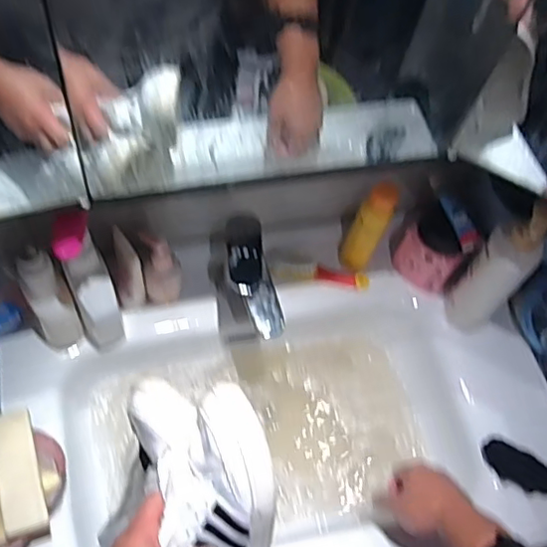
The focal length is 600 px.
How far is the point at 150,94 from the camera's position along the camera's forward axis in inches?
29.82

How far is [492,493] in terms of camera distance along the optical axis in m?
0.815

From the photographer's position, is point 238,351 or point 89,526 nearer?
point 89,526

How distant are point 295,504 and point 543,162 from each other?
2.538 ft

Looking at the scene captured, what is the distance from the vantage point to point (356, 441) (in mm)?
920

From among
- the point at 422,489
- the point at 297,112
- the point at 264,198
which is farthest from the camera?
the point at 297,112

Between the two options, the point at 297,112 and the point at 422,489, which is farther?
the point at 297,112

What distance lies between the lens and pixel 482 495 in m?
0.821

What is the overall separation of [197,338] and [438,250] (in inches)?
14.88

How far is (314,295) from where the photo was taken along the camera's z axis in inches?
37.12

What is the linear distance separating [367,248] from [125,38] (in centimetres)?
49.6

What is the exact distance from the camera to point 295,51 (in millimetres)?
951

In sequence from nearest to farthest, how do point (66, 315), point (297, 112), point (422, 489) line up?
1. point (422, 489)
2. point (66, 315)
3. point (297, 112)

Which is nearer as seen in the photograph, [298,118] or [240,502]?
[240,502]

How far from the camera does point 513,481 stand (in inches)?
31.87

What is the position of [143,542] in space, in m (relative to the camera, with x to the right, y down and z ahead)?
(-0.125, 0.259, 0.555)

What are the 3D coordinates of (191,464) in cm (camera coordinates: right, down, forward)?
(-8.1, 18.8, 57.4)

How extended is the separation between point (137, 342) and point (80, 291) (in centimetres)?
16.6

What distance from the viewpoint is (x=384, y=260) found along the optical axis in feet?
3.181

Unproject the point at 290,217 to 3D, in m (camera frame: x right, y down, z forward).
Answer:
(0.025, -0.083, 0.898)

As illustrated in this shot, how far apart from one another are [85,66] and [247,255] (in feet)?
1.232

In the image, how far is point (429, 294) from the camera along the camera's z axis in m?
0.933

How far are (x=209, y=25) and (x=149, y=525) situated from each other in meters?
0.809
